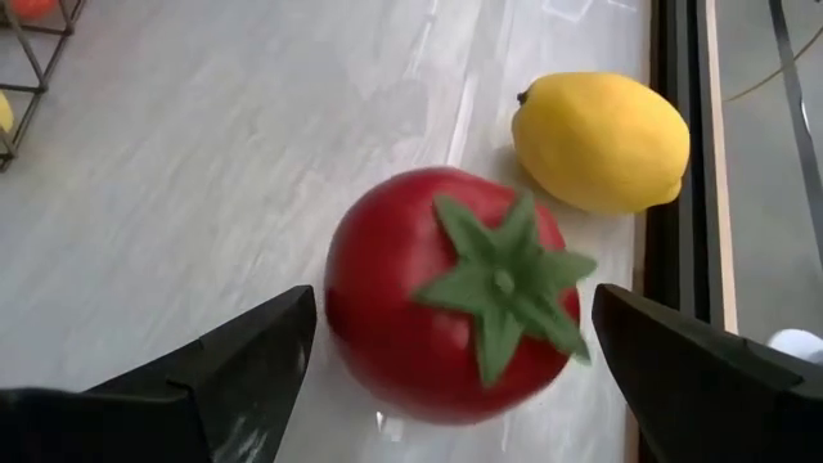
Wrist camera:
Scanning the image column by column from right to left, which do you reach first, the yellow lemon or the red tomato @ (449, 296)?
the yellow lemon
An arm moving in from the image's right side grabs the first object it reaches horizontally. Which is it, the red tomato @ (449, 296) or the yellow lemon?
the yellow lemon
